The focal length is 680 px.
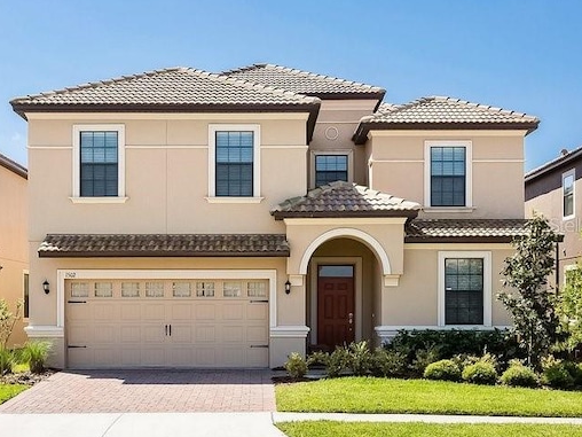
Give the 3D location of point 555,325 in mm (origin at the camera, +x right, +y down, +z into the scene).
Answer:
(5599, 2262, 14535)

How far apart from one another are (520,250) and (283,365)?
6021mm

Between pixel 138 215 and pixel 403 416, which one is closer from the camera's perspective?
pixel 403 416

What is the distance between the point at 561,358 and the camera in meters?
16.6

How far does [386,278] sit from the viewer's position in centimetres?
1627

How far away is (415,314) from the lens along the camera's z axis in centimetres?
1652

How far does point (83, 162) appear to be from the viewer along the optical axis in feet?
53.8

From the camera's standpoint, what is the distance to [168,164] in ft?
54.0

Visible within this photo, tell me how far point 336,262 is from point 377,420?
301 inches

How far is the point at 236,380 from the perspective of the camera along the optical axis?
1456 centimetres

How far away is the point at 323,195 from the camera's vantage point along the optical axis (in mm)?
16603

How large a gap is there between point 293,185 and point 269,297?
110 inches

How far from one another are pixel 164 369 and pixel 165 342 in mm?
660

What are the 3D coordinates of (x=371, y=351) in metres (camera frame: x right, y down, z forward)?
(2.06, 3.40, 17.34)

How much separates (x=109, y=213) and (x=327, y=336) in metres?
6.58

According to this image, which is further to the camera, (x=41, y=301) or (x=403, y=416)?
(x=41, y=301)

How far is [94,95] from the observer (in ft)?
54.3

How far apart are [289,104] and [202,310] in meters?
5.37

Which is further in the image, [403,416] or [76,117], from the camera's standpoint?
[76,117]

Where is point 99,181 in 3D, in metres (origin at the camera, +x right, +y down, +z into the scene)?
(-4.70, -0.90, 16.44)

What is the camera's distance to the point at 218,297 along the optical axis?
1631 cm
